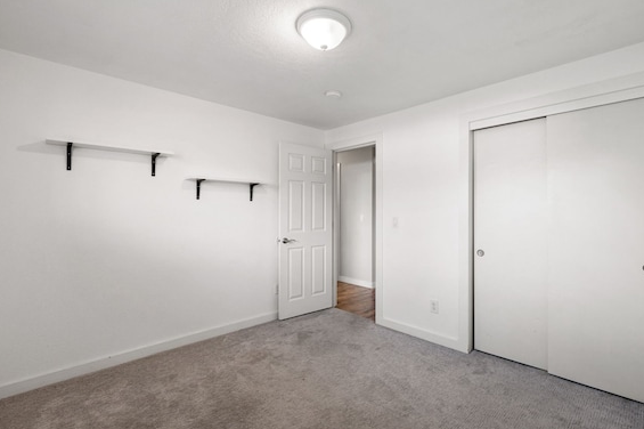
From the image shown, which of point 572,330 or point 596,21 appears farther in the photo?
point 572,330

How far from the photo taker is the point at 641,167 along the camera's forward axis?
1.95m

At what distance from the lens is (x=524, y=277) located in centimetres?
251

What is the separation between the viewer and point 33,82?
2402mm

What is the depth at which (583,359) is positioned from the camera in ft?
7.16

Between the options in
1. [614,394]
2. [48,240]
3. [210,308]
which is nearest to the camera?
[614,394]

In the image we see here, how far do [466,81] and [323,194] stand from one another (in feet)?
7.11

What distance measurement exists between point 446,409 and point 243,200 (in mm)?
2748

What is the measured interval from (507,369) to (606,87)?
230 cm

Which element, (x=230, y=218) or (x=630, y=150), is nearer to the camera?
(x=630, y=150)

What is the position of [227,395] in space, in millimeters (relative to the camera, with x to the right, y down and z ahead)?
(-669, 1293, 2202)

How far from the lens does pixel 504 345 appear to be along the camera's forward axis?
8.62 feet

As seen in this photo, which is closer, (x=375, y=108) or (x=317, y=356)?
(x=317, y=356)

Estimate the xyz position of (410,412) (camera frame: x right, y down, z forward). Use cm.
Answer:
(59, 129, 194)

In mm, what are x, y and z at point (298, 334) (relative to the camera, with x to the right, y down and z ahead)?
(-245, 1287, 3246)

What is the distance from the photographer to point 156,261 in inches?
116

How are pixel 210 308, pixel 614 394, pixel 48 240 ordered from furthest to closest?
pixel 210 308 > pixel 48 240 > pixel 614 394

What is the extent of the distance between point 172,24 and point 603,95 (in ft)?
9.80

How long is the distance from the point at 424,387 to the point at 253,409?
1.24m

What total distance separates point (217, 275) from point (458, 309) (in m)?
2.50

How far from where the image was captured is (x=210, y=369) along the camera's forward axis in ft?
8.50

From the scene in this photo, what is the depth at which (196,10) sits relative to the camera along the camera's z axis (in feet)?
5.84

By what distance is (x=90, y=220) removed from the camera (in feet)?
8.54
